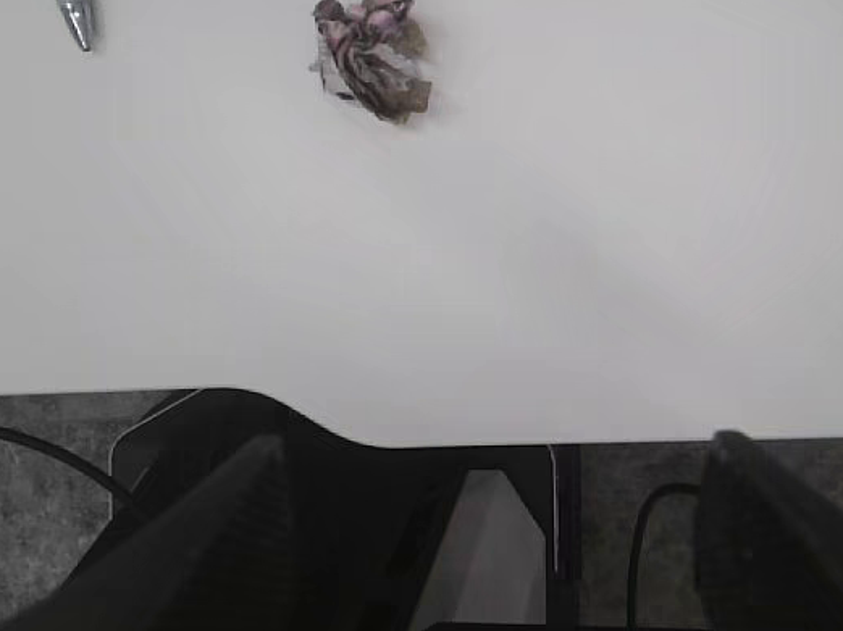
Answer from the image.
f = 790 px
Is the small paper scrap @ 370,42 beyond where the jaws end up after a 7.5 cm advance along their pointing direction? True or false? true
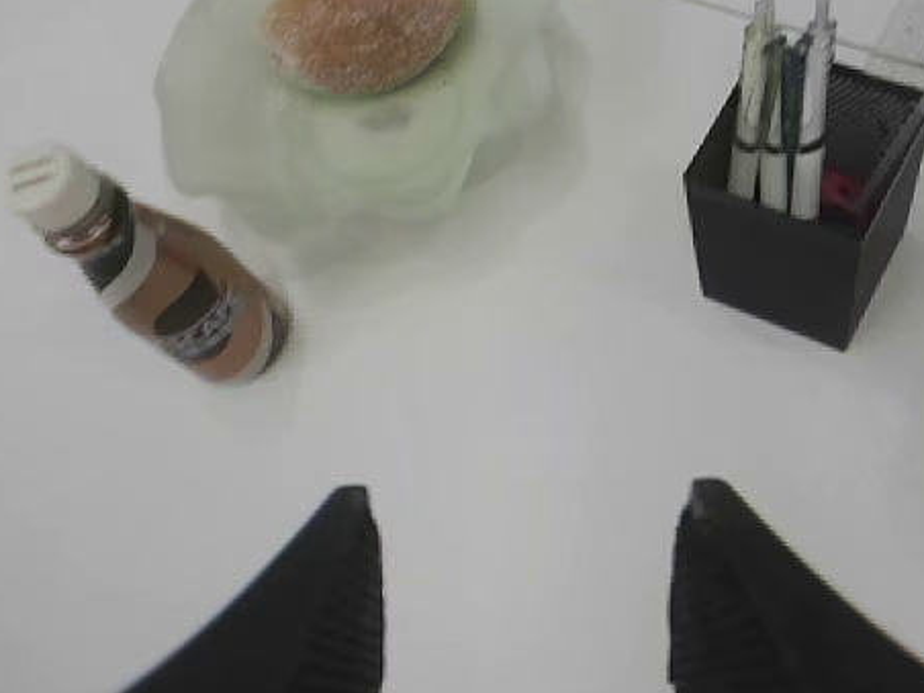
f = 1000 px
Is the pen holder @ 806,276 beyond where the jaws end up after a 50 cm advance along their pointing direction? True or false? false
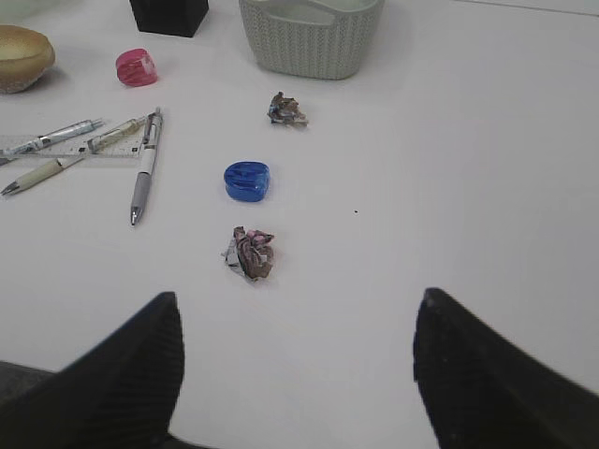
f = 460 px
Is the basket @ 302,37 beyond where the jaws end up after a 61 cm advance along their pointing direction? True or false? false
